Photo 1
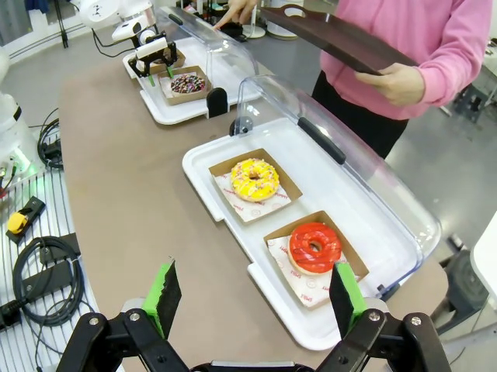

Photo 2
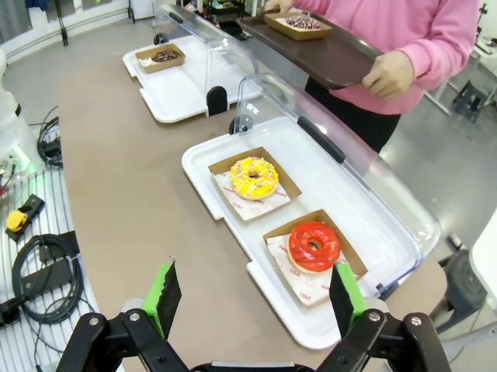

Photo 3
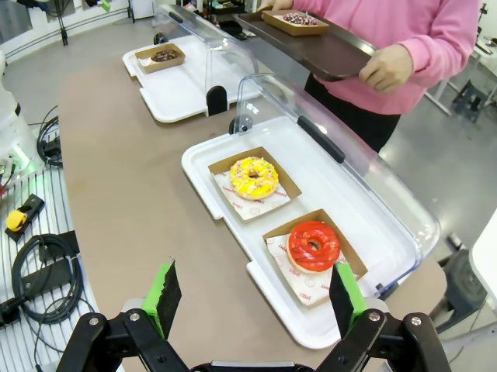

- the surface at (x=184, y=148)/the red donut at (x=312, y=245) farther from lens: the surface at (x=184, y=148)
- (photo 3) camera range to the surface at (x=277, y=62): 258.6 centimeters
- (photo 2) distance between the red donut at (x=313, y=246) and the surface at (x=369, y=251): 12.2 centimeters
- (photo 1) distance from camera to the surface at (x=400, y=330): 8.5 centimeters
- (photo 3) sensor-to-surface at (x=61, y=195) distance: 68.4 centimeters
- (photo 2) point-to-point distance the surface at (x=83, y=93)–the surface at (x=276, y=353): 85.8 centimeters
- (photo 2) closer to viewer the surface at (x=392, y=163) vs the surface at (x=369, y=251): the surface at (x=369, y=251)
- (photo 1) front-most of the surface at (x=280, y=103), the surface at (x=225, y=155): the surface at (x=280, y=103)
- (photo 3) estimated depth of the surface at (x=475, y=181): 193.0 centimeters
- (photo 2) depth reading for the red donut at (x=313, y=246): 46.0 centimeters
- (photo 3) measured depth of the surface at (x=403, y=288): 45.0 centimeters
